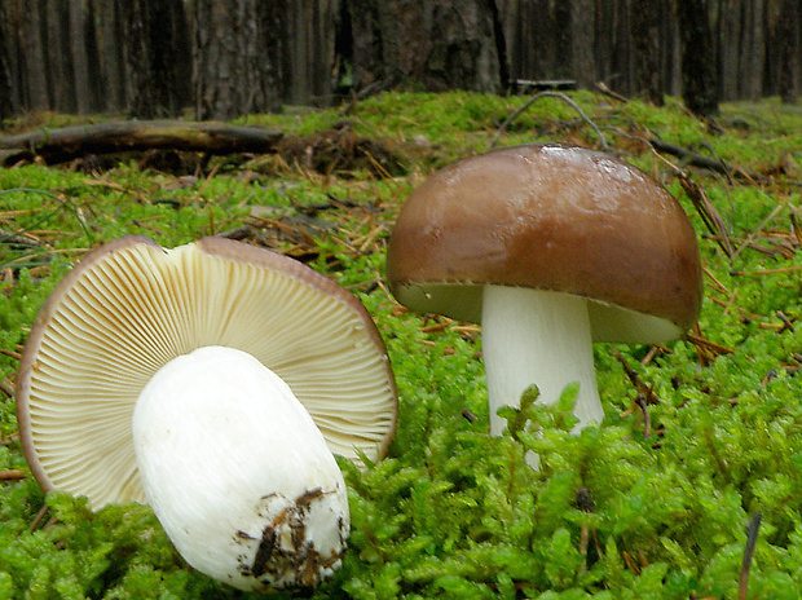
[INFO] width across the white mushroom stem at pixel (x=239, y=471): 0.039 metres
[INFO] width of the mushroom at pixel (x=208, y=401) in scene: 0.082 metres
[INFO] real length of the brown mushroom cap at pixel (x=177, y=321): 0.088 metres
[INFO] the mushroom at pixel (x=208, y=401) depth value: 0.242 metres
